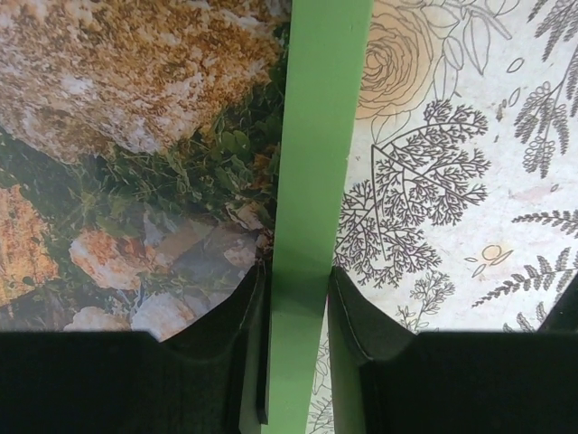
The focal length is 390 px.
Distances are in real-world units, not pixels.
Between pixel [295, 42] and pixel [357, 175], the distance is 5.7 cm.
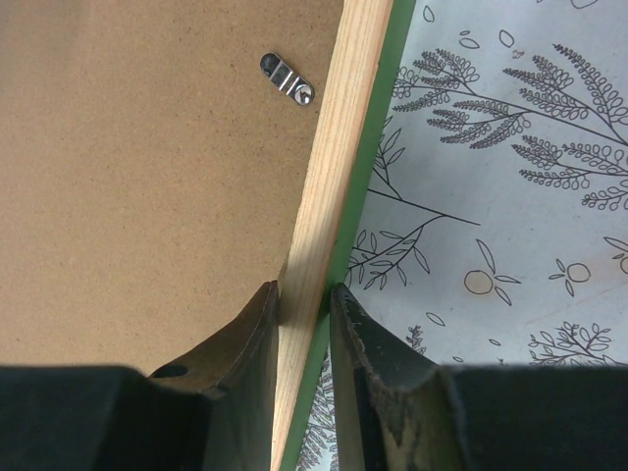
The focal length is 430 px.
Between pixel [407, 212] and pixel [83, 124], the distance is 14.9 cm.
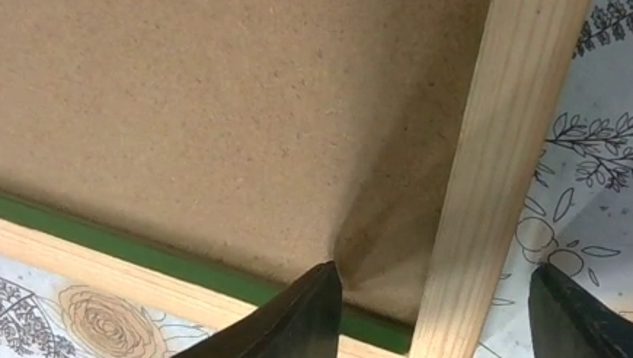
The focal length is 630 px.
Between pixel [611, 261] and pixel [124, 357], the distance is 17.3 cm.
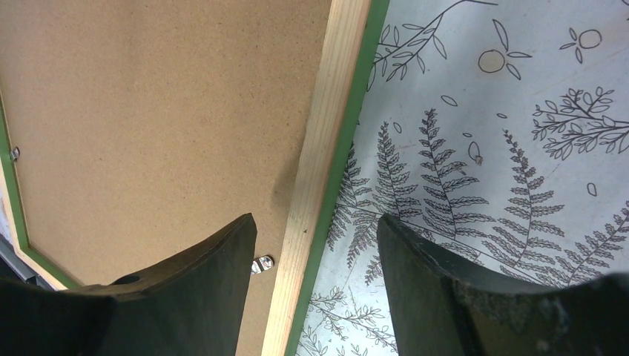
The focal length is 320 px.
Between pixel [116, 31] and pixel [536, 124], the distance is 21.9 cm.
